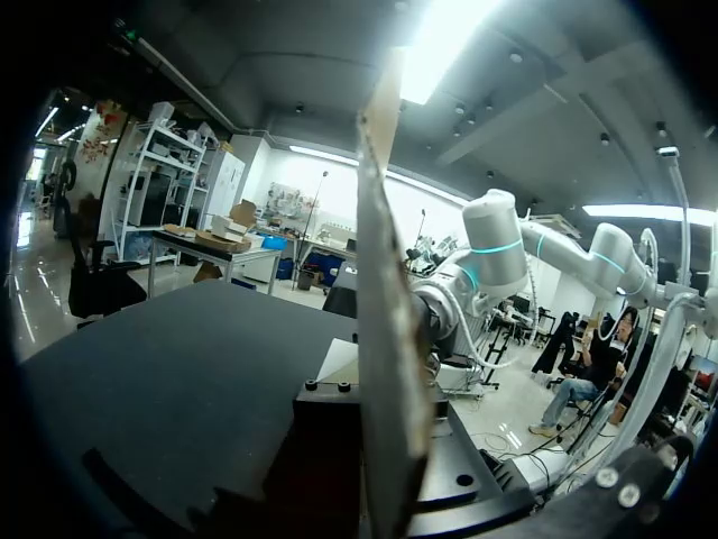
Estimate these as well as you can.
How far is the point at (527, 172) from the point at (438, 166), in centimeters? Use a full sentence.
Measured point to point, the point at (527, 172) and the point at (438, 166) are 186 centimeters apart.
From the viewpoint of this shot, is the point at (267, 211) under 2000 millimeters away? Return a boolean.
False
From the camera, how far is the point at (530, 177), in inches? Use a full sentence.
Looking through the camera, the point at (530, 177) is about 142 inches away.
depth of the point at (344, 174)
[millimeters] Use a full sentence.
The point at (344, 174) appears at a camera distance of 4506 millimeters.
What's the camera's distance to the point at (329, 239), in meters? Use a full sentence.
Relative to the camera, the point at (329, 239) sits at a depth of 4.51 meters.
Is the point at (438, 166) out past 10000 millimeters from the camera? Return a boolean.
False
